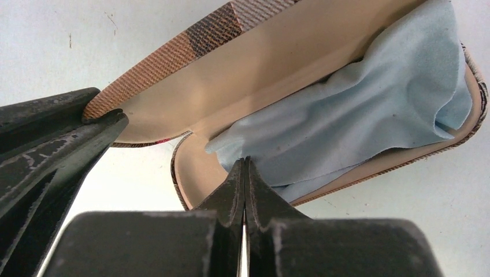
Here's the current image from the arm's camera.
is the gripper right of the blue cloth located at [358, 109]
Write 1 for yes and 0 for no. 0
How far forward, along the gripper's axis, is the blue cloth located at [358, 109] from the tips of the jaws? Close to 1.0 centimeters.
